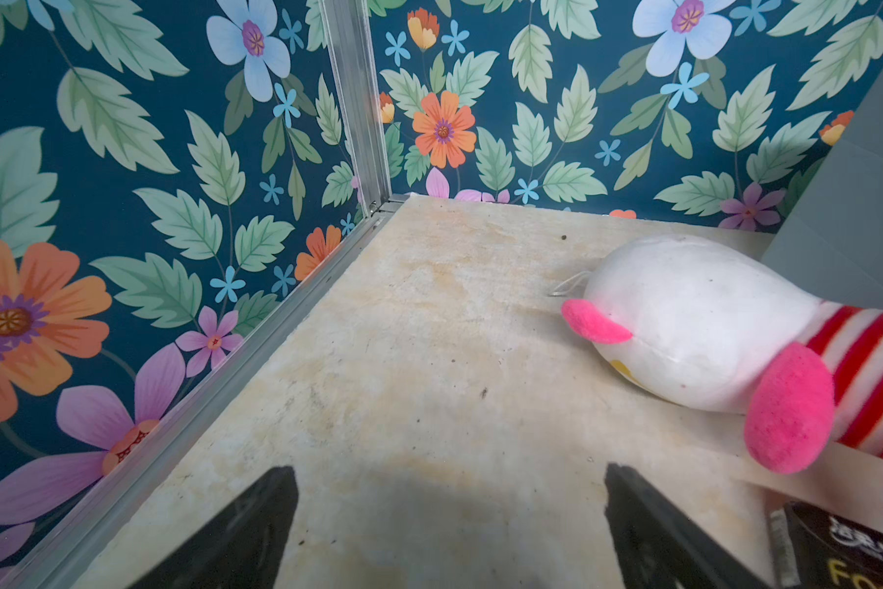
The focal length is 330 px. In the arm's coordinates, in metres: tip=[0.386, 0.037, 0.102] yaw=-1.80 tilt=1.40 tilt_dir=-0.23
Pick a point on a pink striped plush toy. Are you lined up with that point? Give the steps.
Pink striped plush toy: at (708, 330)
Going straight down, the gripper lands at: (460, 584)
Offset right in the image ≈ 0.123 m
Offset up in the image ≈ 0.072 m
Image right, in the arm's axes = (cos(yaw), sin(yaw)) = (cos(-1.80), sin(-1.80)) = (-0.227, -0.974)
Image up, in the arm's axes = (-sin(yaw), cos(yaw)) = (0.974, -0.227)
Move = offset right * image right + offset up * image up = 0.123 * (-0.227, -0.974) + 0.072 * (0.974, -0.227) = (0.042, -0.136) m
Target = tip + move = (0.386, 0.037) + (0.042, -0.136) = (0.428, -0.099) m
Length of the move = sqrt(0.042^2 + (-0.136)^2) = 0.142 m
Lined up (within 0.02 m)? 0.142 >= 0.02, so no
